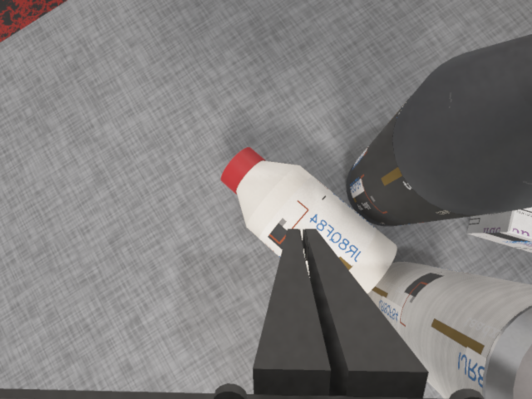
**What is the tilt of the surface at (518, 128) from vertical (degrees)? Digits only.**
25

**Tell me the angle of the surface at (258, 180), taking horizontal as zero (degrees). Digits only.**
32

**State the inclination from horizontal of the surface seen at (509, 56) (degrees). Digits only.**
65

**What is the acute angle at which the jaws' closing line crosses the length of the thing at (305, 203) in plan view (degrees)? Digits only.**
41

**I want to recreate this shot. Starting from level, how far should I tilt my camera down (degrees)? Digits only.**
81

